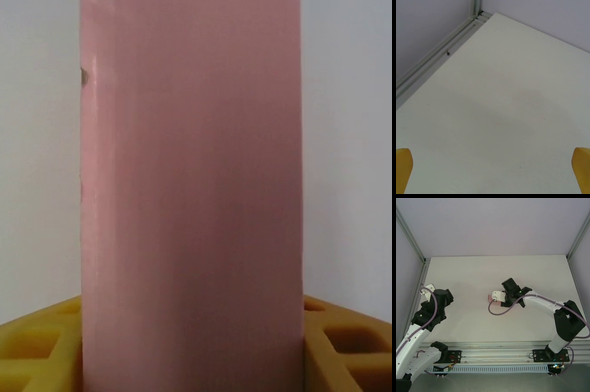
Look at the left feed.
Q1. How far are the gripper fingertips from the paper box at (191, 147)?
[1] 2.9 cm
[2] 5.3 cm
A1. [2]

